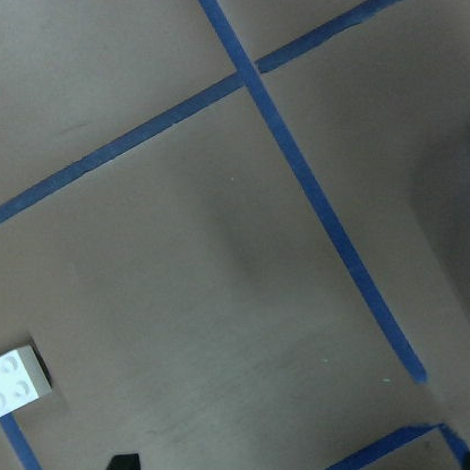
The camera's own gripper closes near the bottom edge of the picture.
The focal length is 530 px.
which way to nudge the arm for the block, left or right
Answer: left
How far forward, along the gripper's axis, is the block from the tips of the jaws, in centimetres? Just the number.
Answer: 15.8
